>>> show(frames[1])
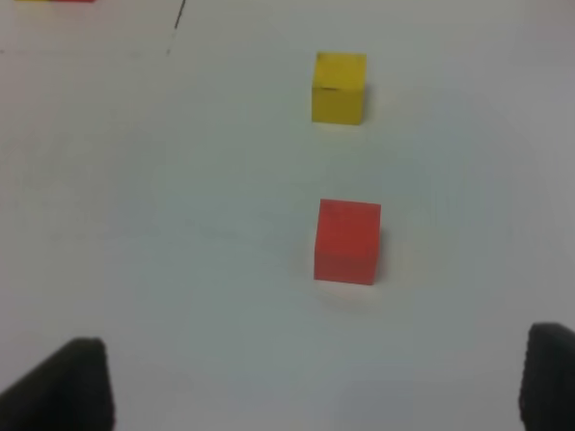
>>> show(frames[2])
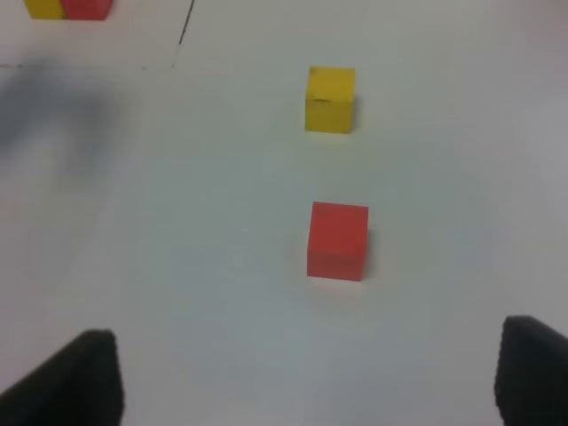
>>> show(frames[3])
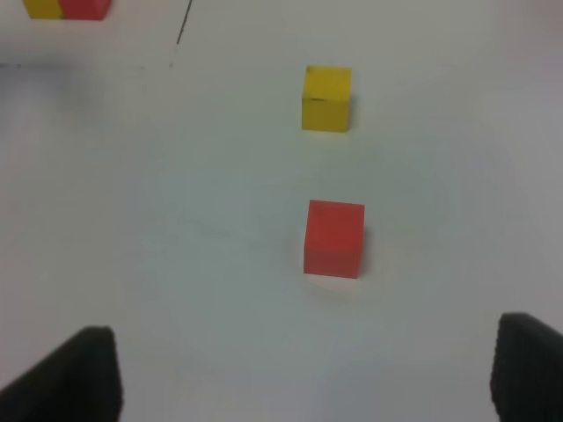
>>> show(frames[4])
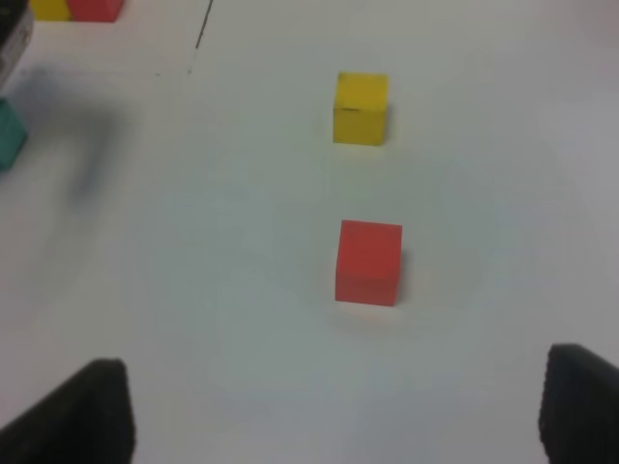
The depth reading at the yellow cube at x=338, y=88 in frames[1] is 17.7 in.
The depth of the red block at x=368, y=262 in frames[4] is 14.6 in.
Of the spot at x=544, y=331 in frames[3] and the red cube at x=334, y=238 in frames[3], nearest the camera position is the spot at x=544, y=331 in frames[3].
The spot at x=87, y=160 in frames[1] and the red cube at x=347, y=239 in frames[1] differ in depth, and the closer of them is the red cube at x=347, y=239 in frames[1].
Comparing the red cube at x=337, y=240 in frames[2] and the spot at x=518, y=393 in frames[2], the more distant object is the red cube at x=337, y=240 in frames[2].
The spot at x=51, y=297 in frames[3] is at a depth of 15.3 in.
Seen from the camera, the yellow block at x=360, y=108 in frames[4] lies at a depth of 17.7 in.
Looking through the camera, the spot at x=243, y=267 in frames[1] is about 15.9 in away.
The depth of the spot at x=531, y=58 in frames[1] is 20.7 in.
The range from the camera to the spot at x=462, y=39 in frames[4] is 22.1 in.
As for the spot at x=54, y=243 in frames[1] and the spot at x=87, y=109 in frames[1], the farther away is the spot at x=87, y=109 in frames[1].
